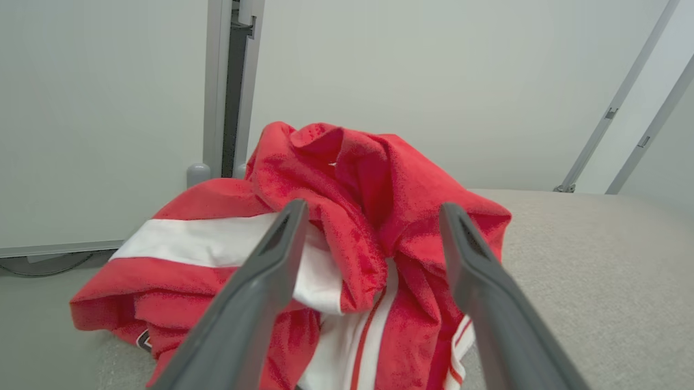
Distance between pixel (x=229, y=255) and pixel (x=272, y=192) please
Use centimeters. 4.5 centimeters
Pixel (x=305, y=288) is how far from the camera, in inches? 5.9 inches
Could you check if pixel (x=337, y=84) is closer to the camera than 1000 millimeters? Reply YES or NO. YES
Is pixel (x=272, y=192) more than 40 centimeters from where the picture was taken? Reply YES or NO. NO
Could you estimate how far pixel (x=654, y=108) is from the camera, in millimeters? 787 millimeters
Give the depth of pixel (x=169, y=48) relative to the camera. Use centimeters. 50.6 centimeters
